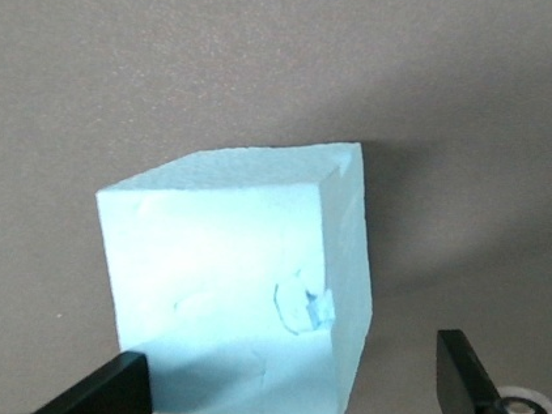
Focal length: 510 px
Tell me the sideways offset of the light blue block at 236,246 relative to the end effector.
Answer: 1.1 centimeters left
